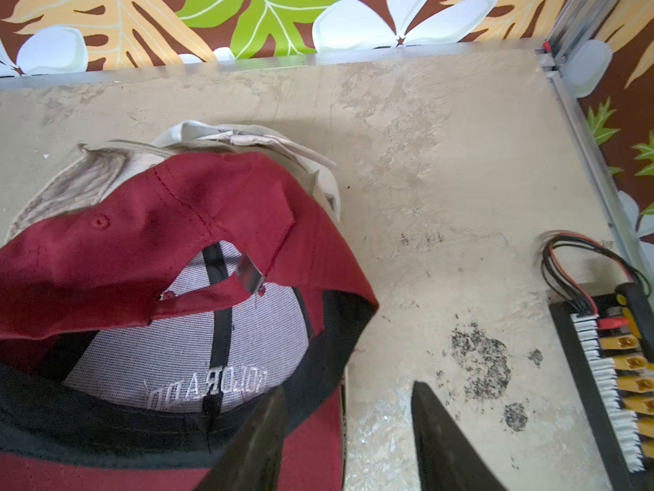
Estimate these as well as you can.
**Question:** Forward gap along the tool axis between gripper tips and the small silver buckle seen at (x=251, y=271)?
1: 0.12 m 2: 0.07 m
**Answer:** 2

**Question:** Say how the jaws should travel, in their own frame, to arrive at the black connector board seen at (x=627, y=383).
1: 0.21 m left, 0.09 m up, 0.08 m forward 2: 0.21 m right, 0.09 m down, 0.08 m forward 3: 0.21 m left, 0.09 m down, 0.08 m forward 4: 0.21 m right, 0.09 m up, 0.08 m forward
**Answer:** 2

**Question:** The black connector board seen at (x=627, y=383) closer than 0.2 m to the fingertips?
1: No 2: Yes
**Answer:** 1

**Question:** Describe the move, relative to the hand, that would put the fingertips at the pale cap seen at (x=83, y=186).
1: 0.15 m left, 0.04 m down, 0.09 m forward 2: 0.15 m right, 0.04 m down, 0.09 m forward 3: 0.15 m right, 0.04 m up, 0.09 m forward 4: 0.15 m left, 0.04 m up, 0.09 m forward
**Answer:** 4

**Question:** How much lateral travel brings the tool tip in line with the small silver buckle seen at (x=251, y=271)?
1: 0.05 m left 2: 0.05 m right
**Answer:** 1

